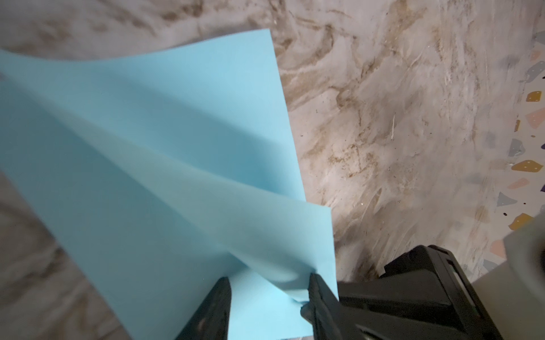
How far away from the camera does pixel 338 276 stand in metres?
0.15

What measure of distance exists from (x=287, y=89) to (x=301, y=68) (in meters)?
0.01

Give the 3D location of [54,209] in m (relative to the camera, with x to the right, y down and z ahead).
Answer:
(-0.067, 0.009, 0.060)

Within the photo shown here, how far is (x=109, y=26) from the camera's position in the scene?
0.06 m

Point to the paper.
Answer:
(148, 152)

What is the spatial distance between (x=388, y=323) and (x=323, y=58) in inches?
5.46

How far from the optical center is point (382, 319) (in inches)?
4.01

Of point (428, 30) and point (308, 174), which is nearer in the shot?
point (308, 174)

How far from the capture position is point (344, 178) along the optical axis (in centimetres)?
13.3

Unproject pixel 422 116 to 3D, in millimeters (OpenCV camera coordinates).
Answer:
(144, -55, 179)

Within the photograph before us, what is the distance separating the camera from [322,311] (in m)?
0.07

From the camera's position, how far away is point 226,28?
7.9 centimetres

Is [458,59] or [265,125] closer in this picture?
[265,125]

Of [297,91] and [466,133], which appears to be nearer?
[297,91]

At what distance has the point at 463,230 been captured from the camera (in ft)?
1.01

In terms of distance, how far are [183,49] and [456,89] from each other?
0.28m

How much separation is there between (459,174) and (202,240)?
0.34 meters

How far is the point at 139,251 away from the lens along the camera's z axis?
0.247 ft
